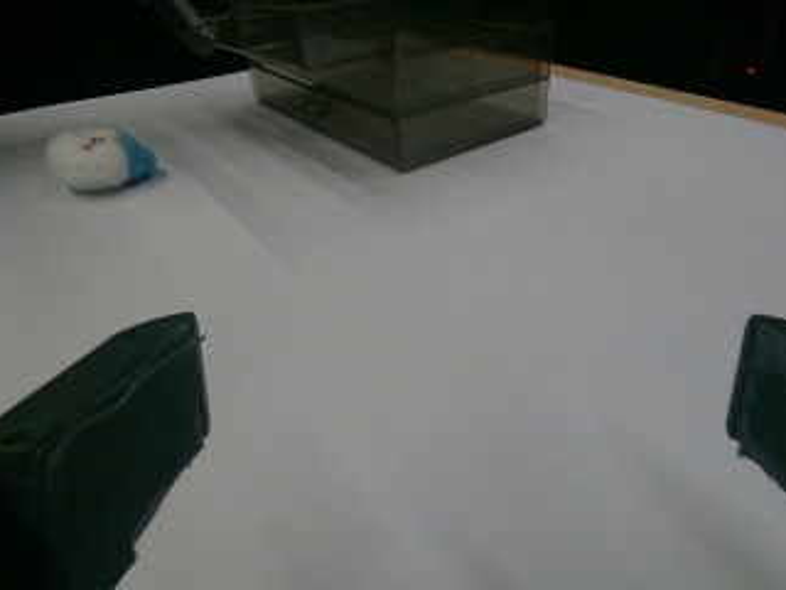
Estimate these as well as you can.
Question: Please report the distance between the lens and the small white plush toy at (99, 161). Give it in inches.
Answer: About 12.7 inches

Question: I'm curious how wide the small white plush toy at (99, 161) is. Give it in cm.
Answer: About 4.0 centimeters

